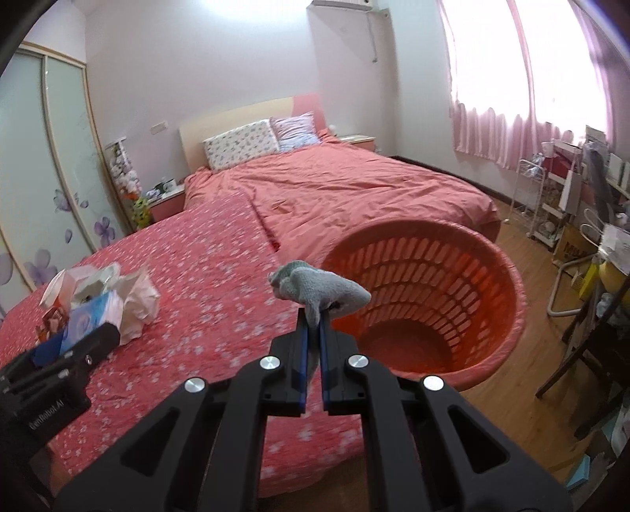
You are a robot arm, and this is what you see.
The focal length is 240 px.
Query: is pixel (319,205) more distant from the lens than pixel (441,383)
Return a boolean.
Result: true
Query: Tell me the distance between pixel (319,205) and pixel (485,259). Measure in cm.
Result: Approximately 82.2 centimetres.
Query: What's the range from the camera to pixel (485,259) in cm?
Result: Roughly 28.4 centimetres.
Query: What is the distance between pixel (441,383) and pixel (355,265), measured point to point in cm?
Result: Looks like 31.4 centimetres.
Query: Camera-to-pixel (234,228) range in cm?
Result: Estimated at 40.8 centimetres.
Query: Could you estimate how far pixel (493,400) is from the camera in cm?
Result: 62.0 centimetres from the camera.
